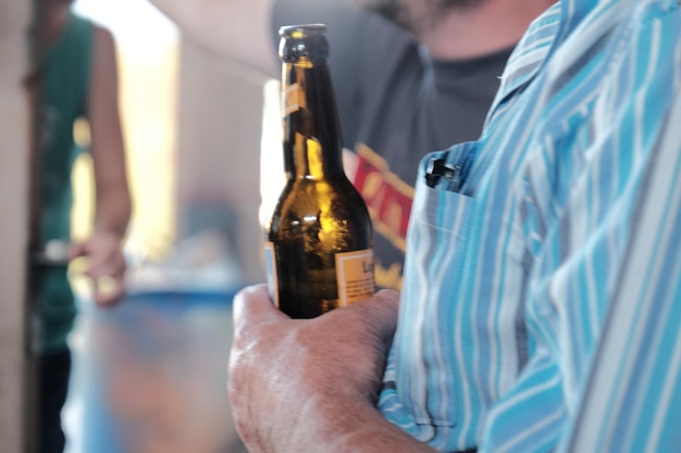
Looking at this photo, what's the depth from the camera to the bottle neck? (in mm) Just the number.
667
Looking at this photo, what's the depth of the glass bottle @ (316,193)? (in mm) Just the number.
680
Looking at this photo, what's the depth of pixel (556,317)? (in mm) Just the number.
465
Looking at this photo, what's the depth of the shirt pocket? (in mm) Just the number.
530
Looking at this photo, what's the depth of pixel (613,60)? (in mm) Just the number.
479
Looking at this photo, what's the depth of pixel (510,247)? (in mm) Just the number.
503
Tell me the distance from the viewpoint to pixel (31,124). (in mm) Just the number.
1016
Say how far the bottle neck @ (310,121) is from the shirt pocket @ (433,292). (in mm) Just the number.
175
